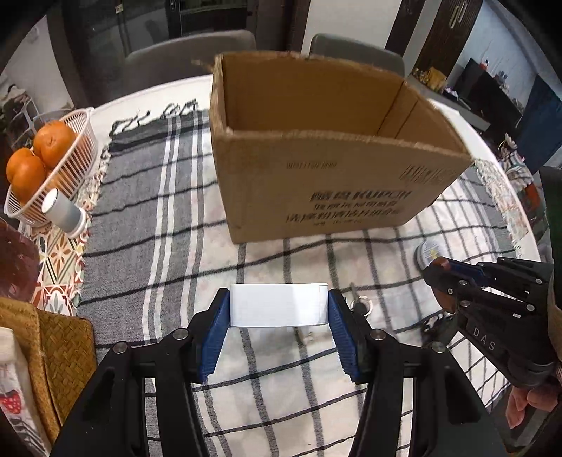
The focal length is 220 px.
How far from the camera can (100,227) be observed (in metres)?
0.224

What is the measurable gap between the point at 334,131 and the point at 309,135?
20.7 cm

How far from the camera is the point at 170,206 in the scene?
0.814 ft

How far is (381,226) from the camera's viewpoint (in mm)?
259

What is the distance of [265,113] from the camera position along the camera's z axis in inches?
9.15

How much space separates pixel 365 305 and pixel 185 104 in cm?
46.3

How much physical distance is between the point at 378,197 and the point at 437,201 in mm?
229

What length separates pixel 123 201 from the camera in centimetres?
24.4

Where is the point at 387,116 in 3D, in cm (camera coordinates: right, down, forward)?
(15.7, -17.5, 24.5)

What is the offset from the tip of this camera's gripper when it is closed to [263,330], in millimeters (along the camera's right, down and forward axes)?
(-15, 57, 73)

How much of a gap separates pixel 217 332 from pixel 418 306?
0.834 feet

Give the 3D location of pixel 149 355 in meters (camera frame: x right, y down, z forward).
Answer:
(-0.048, 0.043, 0.061)

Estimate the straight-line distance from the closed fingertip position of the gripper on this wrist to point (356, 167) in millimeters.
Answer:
98

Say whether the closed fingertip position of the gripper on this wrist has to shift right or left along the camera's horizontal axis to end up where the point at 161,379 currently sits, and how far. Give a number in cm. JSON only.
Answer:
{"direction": "left", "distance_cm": 3.6}

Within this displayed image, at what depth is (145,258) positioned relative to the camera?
218mm

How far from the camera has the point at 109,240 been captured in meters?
0.219

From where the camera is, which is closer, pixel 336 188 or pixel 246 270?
pixel 336 188

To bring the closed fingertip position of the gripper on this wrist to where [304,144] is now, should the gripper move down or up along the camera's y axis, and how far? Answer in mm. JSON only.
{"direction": "up", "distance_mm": 86}

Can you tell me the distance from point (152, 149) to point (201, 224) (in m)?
0.178

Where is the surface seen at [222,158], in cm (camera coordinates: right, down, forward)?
(-3.1, -4.4, 11.1)

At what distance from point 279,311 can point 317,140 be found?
0.092 metres

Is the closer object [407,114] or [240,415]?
[240,415]

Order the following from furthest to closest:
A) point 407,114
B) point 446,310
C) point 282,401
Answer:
point 407,114 > point 282,401 > point 446,310

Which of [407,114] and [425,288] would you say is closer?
[407,114]

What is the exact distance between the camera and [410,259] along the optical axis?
25.1cm

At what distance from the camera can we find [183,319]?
19.8 centimetres

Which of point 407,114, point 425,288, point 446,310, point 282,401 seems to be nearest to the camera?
point 446,310
